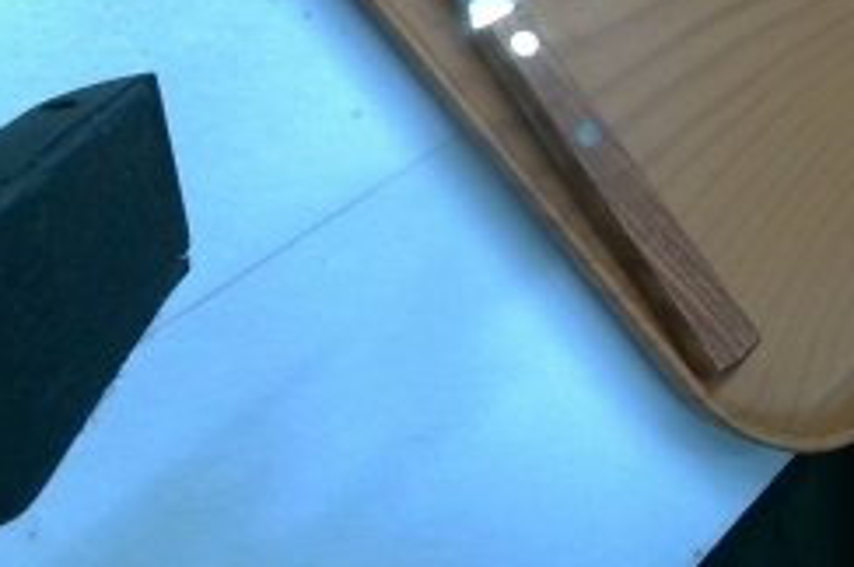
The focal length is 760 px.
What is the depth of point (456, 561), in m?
0.151
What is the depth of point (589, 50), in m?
0.202
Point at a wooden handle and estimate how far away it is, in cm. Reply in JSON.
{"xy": [701, 320], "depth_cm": 18.0}
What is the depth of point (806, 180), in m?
0.203
